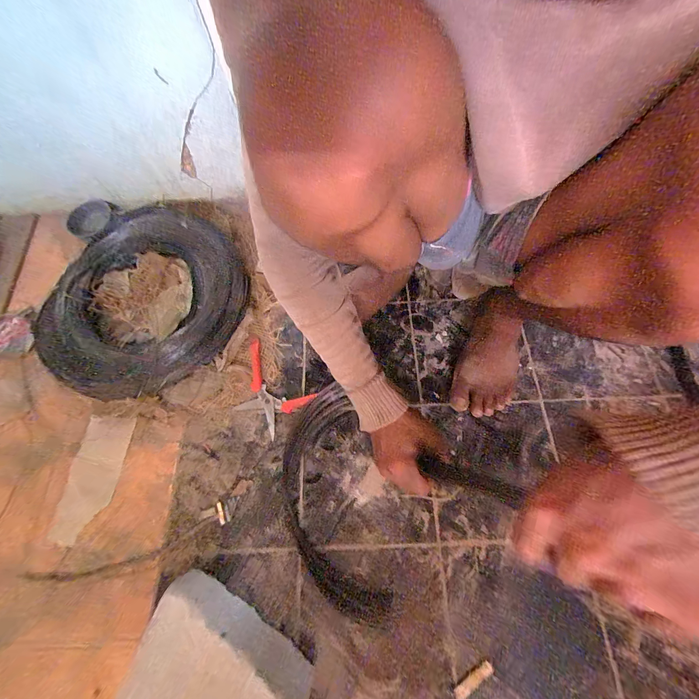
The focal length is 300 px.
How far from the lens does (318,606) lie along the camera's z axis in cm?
39.8

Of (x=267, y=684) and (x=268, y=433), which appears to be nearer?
(x=267, y=684)

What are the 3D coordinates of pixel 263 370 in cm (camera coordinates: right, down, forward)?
(-15.0, 3.6, 51.7)

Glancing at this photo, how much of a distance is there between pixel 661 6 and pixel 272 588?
0.616 metres

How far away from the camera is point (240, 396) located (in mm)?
504

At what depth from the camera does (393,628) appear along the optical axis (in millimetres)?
388

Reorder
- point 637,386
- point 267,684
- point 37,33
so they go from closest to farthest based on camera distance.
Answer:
1. point 267,684
2. point 37,33
3. point 637,386

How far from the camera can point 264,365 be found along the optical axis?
0.520 meters

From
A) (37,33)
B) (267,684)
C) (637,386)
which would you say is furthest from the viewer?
(637,386)

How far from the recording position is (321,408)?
489 mm

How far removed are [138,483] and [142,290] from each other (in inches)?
12.95

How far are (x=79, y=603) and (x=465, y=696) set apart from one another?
512 millimetres

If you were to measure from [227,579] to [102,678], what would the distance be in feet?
0.563

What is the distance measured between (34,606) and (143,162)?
758 millimetres

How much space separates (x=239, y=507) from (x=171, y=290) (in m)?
0.388

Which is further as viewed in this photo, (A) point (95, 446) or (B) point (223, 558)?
(A) point (95, 446)

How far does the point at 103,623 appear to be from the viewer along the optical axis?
1.291 ft

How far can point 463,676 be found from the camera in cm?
36.6

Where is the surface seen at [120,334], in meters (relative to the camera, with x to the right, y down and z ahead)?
(-0.393, -0.026, 0.509)

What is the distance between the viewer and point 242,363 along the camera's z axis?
20.41 inches

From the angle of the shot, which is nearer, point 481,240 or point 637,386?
point 481,240

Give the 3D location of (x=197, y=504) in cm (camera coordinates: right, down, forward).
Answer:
(-22.8, 23.2, 44.2)

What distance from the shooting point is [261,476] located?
0.459m
